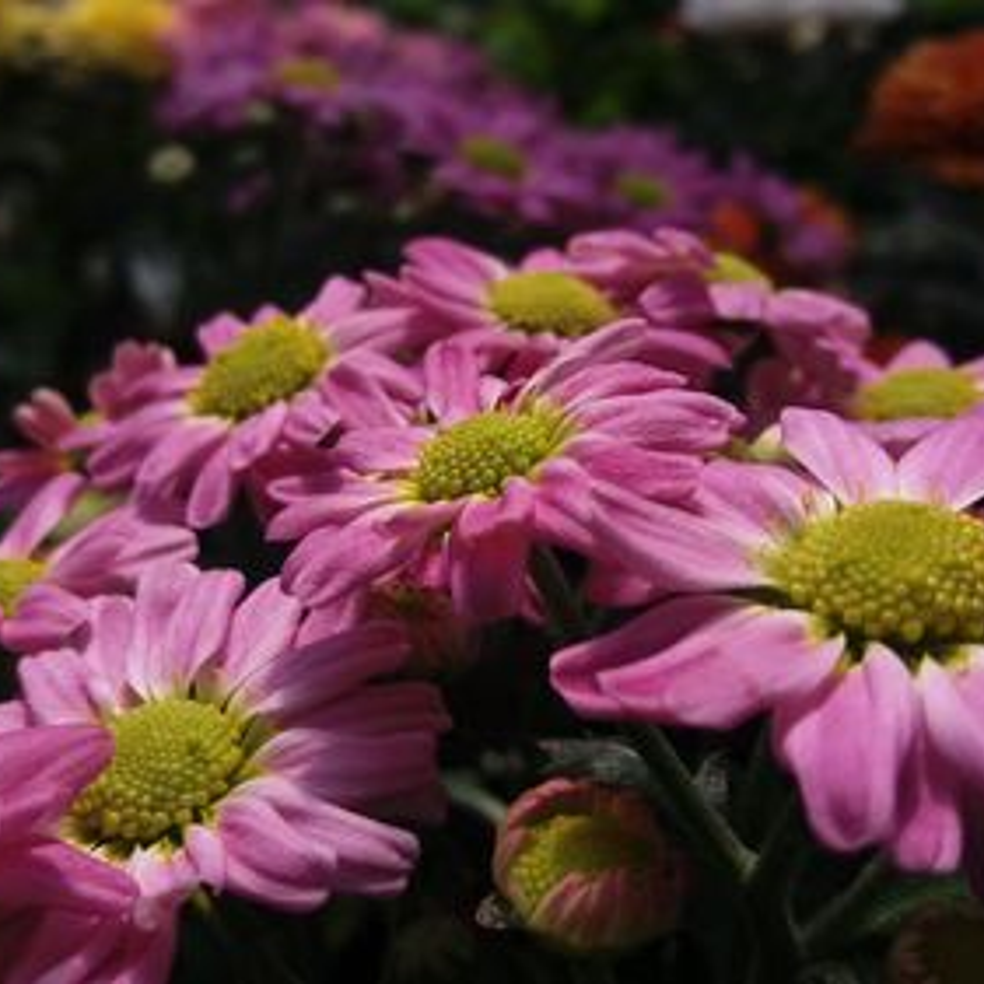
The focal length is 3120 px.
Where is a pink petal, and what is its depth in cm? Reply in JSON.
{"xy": [695, 663], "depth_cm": 25.2}
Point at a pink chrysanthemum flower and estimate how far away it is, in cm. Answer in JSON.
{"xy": [898, 649], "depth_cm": 25.6}
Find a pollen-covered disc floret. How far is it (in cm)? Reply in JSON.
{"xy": [898, 576], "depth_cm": 25.9}
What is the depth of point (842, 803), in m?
0.239
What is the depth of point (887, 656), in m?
0.251
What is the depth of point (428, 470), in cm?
28.1
